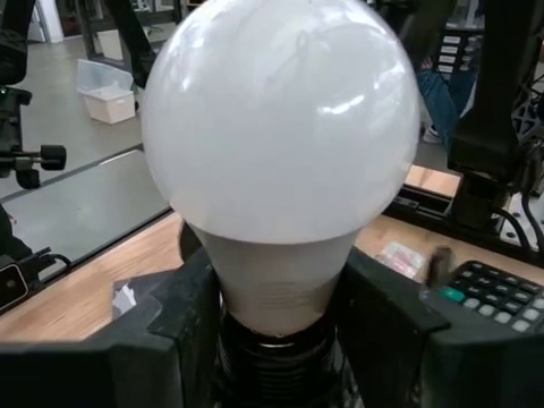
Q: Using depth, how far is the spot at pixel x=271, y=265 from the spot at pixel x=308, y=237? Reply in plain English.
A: Going straight from the spot at pixel x=271, y=265 to the spot at pixel x=308, y=237 covers 1.1 cm.
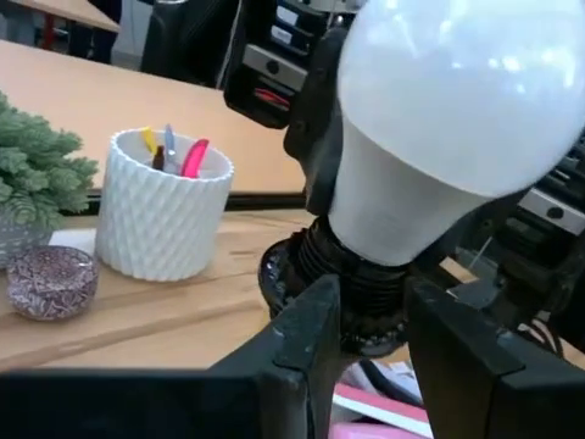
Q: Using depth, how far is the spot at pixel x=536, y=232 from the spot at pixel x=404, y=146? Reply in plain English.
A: Going straight from the spot at pixel x=536, y=232 to the spot at pixel x=404, y=146 covers 11.1 cm.
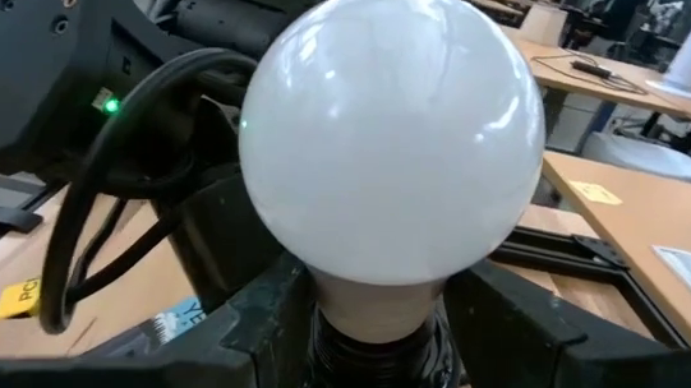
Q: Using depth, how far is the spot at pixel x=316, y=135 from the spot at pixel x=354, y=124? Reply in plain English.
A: Going straight from the spot at pixel x=316, y=135 to the spot at pixel x=354, y=124 covers 0.6 cm.
